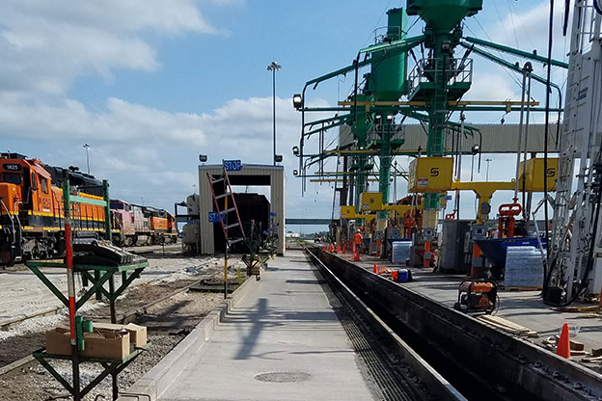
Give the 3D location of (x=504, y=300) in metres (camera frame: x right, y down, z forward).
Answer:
(4.63, 2.28, 9.49)

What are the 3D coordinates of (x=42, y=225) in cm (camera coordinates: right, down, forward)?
(-1069, 102, 1706)

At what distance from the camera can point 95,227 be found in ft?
72.3

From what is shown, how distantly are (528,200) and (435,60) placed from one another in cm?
1037

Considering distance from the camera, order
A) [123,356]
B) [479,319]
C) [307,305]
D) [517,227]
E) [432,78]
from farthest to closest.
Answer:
[432,78], [517,227], [307,305], [479,319], [123,356]

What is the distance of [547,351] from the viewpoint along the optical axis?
5276mm

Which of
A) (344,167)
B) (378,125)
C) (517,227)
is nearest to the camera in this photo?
(517,227)

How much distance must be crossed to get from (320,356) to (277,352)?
2.22 feet

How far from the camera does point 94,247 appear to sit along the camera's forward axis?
3.61 metres

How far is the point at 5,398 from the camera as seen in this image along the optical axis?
4.35 meters

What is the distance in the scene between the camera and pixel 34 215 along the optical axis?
648 inches

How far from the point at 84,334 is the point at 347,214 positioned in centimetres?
3293

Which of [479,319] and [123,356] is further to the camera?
[479,319]

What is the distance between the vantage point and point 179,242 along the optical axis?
177 ft

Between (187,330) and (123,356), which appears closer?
(123,356)

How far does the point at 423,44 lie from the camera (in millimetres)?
21636

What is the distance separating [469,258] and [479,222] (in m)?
1.47

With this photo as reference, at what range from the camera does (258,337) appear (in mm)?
7165

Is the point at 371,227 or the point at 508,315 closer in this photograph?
the point at 508,315

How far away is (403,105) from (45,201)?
17.9 metres

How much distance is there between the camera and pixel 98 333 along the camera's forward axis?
12.0 feet

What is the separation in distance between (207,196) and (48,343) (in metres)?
23.2

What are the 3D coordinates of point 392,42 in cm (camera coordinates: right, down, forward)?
(567, -980, 2596)
